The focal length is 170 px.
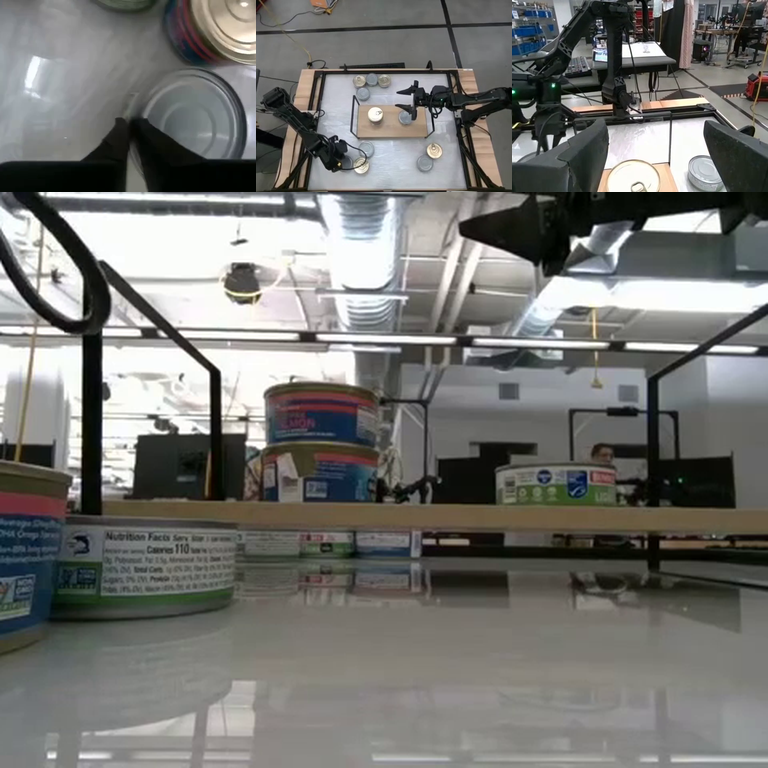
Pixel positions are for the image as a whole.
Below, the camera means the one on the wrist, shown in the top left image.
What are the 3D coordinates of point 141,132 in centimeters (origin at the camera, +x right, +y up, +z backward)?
(0.7, -1.8, -8.6)

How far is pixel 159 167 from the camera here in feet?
0.208

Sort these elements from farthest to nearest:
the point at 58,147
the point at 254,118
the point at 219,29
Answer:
the point at 254,118
the point at 58,147
the point at 219,29

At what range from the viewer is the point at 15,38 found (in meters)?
0.117

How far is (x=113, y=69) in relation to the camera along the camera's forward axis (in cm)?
13.5

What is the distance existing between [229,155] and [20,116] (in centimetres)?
15.1

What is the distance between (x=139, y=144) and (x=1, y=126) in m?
0.100

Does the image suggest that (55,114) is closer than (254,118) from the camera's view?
Yes

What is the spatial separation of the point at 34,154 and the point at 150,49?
0.122 meters

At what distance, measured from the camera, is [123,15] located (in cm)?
13.6

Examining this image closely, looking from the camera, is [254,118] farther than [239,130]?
Yes

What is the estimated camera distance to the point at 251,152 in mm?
169

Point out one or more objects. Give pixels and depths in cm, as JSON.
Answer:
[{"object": "silver-lid tin", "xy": [194, 120], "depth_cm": 11.9}]

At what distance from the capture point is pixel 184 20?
115mm

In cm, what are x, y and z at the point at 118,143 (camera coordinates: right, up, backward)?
(-0.4, -2.0, -7.1)

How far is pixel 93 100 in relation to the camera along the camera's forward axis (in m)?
0.132

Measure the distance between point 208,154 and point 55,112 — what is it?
113 mm

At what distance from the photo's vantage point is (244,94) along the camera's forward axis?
0.166m
